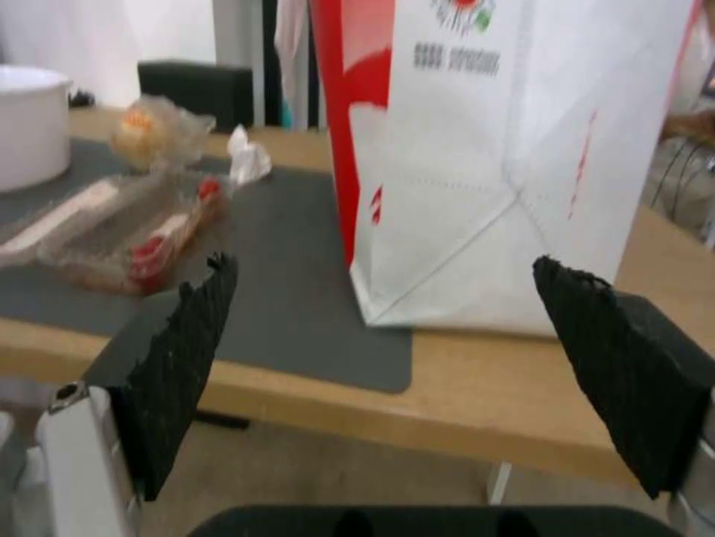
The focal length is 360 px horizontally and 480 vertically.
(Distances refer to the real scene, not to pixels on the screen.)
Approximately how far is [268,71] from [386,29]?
0.821 meters

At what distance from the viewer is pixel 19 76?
541mm

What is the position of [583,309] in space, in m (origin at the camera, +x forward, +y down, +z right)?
(0.100, 0.009, 0.063)

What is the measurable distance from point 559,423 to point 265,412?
0.684 ft

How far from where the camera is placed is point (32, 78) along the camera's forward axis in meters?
0.541

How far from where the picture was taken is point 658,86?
0.252 meters

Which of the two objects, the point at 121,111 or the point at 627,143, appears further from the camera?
the point at 121,111

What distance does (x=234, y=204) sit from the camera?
48.2 centimetres

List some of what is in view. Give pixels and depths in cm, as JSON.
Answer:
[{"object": "bag", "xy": [514, 149], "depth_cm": 25.4}]

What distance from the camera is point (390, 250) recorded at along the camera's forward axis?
11.20 inches

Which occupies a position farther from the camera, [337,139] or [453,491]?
[453,491]

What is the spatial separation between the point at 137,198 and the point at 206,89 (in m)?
0.378

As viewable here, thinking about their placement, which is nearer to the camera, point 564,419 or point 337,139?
point 564,419

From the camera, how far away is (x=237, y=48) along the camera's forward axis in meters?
0.944

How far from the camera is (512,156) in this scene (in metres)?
0.256

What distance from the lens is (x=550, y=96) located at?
24.4 centimetres

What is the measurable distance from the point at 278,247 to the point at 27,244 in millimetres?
236

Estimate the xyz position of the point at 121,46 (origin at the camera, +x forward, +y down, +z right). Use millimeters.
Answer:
(865, -398, -573)
